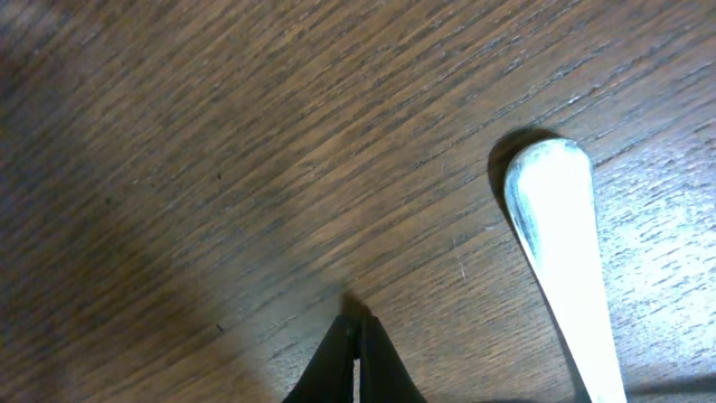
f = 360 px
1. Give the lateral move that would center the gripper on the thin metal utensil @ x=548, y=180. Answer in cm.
4.2 centimetres right
